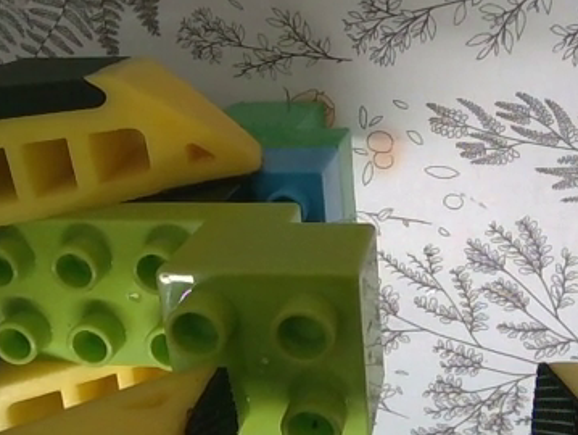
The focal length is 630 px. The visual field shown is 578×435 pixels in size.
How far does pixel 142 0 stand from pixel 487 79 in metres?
0.12

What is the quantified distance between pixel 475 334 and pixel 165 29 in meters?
0.15

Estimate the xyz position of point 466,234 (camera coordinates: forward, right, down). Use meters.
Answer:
(0.214, 0.061, 0.006)

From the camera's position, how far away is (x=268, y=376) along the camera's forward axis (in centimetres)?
10.0

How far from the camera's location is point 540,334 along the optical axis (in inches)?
8.67

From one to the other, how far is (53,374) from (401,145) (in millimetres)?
124

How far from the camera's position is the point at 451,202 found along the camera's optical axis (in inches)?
8.31

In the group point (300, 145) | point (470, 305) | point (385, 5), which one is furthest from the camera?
point (470, 305)

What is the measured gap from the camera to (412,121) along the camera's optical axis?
204mm

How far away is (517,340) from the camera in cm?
22.3

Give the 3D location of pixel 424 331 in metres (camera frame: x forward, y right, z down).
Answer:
(0.233, 0.050, 0.042)

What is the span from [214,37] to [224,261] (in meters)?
0.13

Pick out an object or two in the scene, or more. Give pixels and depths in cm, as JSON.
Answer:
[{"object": "two-by-two brick", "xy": [280, 324], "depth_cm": 9.5}, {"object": "blue brick", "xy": [308, 179], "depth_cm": 14.0}]

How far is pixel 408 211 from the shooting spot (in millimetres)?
217

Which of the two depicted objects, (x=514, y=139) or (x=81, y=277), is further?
(x=514, y=139)

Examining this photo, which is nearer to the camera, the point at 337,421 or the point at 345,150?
the point at 337,421

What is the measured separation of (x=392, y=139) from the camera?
0.685 feet

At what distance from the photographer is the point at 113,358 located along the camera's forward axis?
0.13m
